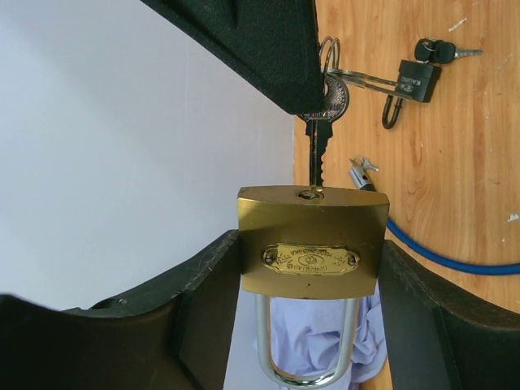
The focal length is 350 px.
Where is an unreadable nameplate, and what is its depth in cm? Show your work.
Position in the image: (291, 259)
Endpoints: (262, 257), (358, 262)
Size in the image = sqrt((358 - 262)^2 + (262 - 257)^2) = 96 px
True size ≈ 3.7 cm
Distance = focal length * true size / size in the image = 350 * 3.7 / 96 = 13.5 cm
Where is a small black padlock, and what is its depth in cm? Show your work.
Position in the image: (418, 75)
Endpoints: (399, 73), (434, 86)
Size in the image = sqrt((434 - 399)^2 + (86 - 73)^2) = 37 px
True size ≈ 5.3 cm
Distance = focal length * true size / size in the image = 350 * 5.3 / 37 = 50.1 cm
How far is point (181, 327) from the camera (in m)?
0.075
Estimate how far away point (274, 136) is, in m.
0.761
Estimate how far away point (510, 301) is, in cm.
38.7
